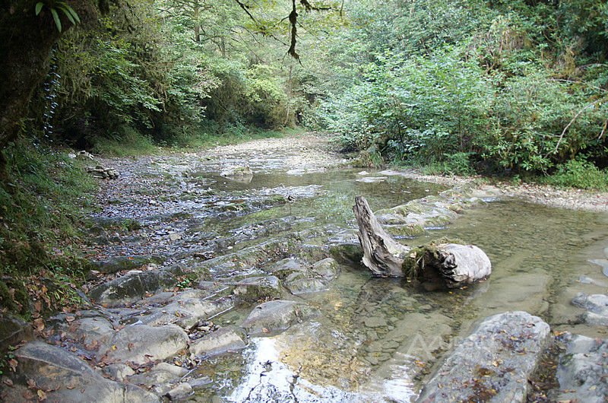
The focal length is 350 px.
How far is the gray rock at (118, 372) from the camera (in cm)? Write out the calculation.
Endpoints: (102, 372), (135, 372)
Real span ≈ 24.1 cm
Apparent span = 135 - 102 = 33 px
Distance = focal length * real span / apparent span = 350 * 24.1 / 33 = 255.6 cm
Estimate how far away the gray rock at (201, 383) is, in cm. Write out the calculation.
Endpoints: (190, 384), (211, 380)
Real span ≈ 17.5 cm
Apparent span = sqrt((211 - 190)^2 + (384 - 380)^2) = 21 px
Distance = focal length * real span / apparent span = 350 * 17.5 / 21 = 291.7 cm
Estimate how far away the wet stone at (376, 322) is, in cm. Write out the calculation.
Endpoints: (364, 322), (387, 321)
Real span ≈ 24.1 cm
Apparent span = sqrt((387 - 364)^2 + (322 - 321)^2) = 23 px
Distance = focal length * real span / apparent span = 350 * 24.1 / 23 = 366.7 cm
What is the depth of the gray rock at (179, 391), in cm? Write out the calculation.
Endpoints: (169, 398), (190, 384)
Real span ≈ 18.6 cm
Apparent span = sqrt((190 - 169)^2 + (398 - 384)^2) = 25 px
Distance = focal length * real span / apparent span = 350 * 18.6 / 25 = 260.4 cm
